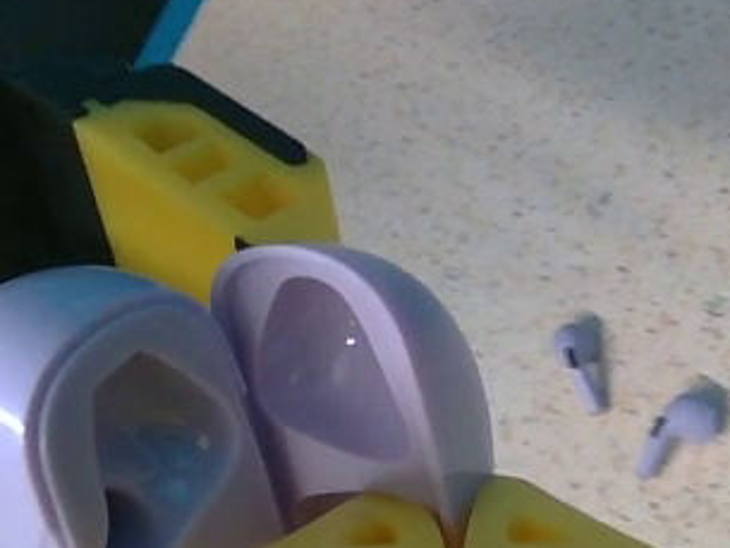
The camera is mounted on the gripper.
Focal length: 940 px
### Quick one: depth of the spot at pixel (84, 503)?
Maybe 7.8 cm.

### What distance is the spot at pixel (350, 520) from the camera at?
Estimated at 8.4 cm.

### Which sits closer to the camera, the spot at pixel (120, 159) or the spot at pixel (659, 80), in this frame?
I'd say the spot at pixel (120, 159).

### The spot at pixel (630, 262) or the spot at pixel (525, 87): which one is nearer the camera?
The spot at pixel (630, 262) is closest.

